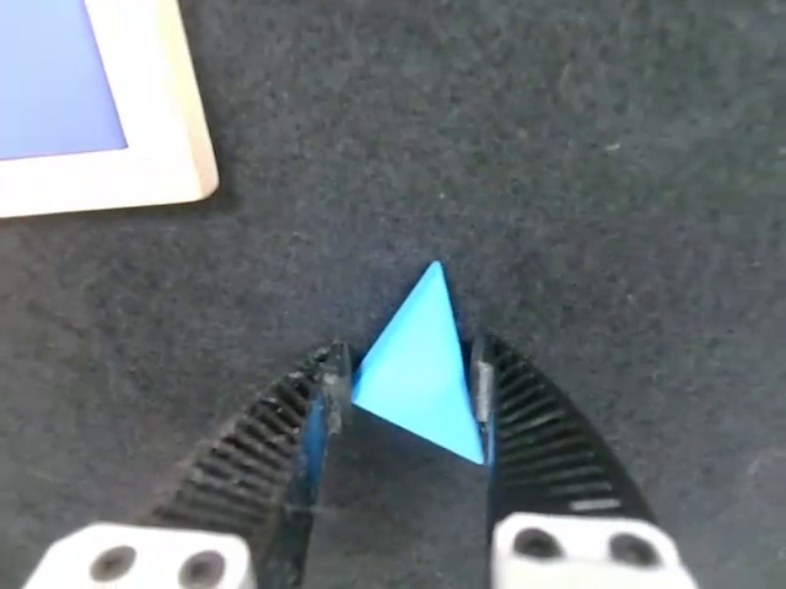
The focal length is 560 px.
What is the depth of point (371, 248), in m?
0.109
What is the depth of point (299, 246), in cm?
10.9
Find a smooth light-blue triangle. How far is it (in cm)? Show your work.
Position in the image: (418, 362)
Edges: (353, 385), (463, 362)
Size in the image = sqrt((463 - 353)^2 + (385 - 362)^2) = 112 px
Real size: about 2.4 cm
Distance = focal length * real size / size in the image = 560 * 2.4 / 112 = 12.0 cm
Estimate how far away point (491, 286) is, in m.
0.112
